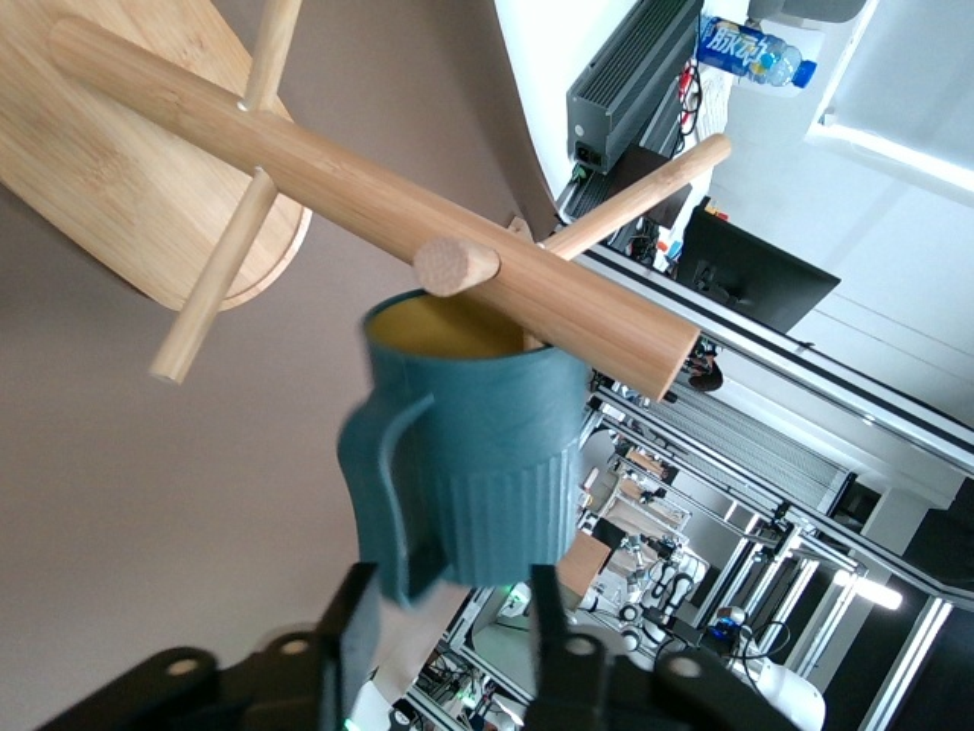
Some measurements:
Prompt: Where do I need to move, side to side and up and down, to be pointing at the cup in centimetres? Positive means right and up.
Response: 0.0, 3.7

